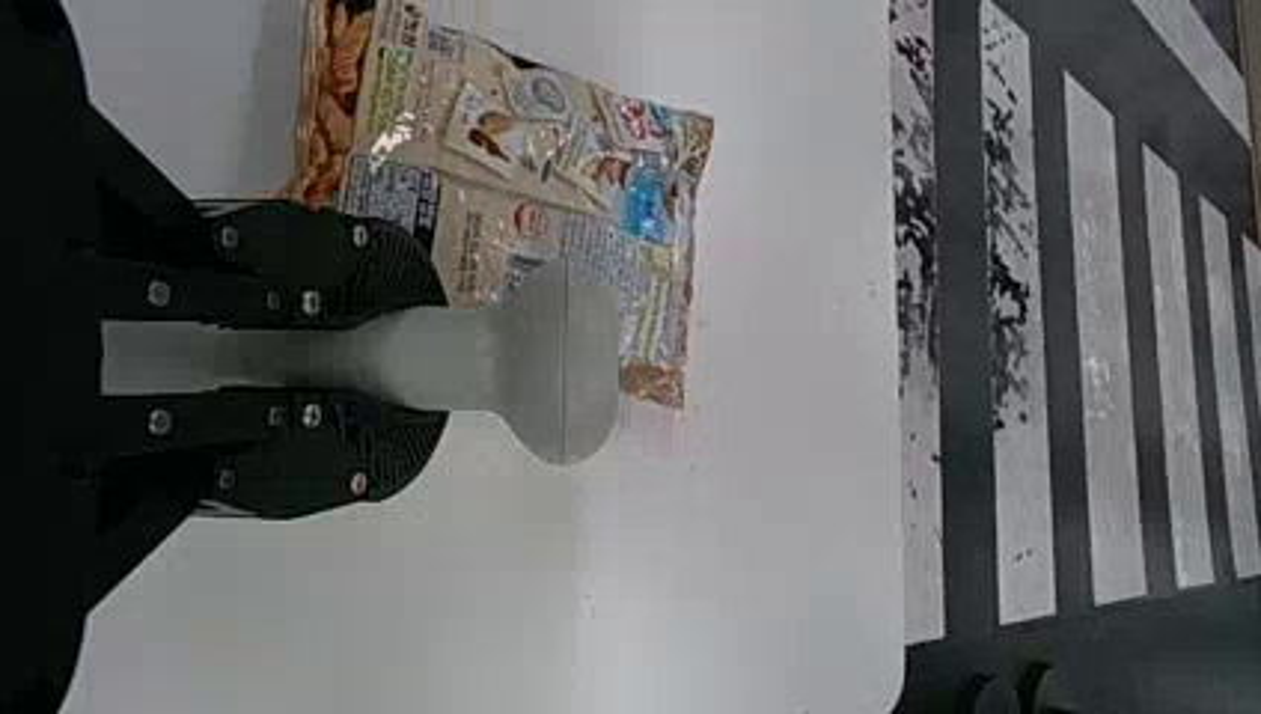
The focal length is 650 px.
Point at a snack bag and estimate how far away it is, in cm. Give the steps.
Position in the image: (530, 171)
Endpoints: (300, 106), (691, 265)
Apparent size = sqrt((691 - 300)^2 + (265 - 106)^2) = 422 px
Actual size: about 19.5 cm
Depth = focal length * actual size / apparent size = 650 * 19.5 / 422 = 30.0 cm
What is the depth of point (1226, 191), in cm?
429.2
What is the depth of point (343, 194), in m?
0.25
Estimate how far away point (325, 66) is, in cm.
26.2
